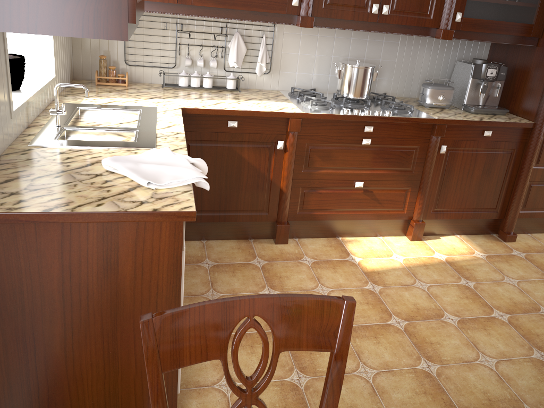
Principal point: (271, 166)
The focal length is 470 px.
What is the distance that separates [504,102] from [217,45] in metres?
1.97

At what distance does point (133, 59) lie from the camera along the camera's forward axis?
2.87 metres

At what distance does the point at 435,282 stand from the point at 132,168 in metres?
1.85

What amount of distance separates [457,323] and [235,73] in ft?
6.31

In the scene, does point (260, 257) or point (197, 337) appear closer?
point (197, 337)

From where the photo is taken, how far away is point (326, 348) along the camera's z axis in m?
0.77

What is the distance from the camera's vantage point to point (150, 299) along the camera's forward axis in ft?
4.51

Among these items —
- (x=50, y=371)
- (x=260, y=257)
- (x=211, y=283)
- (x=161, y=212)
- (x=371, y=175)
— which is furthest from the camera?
(x=371, y=175)

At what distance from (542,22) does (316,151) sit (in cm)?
160

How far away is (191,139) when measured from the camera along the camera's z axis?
99.5 inches

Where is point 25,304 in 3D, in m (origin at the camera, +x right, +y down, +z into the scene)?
(-0.68, 0.38, 1.30)

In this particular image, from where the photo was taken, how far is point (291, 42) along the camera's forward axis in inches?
120

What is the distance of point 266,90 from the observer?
3.07m

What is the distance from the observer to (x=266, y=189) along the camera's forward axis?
2.73m

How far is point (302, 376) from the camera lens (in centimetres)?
185

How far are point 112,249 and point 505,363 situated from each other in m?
1.74

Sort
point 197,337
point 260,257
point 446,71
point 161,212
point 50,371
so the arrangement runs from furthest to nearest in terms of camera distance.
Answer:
point 446,71 → point 260,257 → point 50,371 → point 161,212 → point 197,337

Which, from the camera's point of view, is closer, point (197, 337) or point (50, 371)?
point (197, 337)

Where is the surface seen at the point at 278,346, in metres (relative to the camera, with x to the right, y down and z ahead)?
(0.01, 0.29, 0.76)

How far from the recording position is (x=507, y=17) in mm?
2798

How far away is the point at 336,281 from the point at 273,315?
182cm

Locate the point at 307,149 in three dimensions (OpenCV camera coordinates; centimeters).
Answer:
(20, -10, 270)

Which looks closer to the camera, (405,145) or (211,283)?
(211,283)
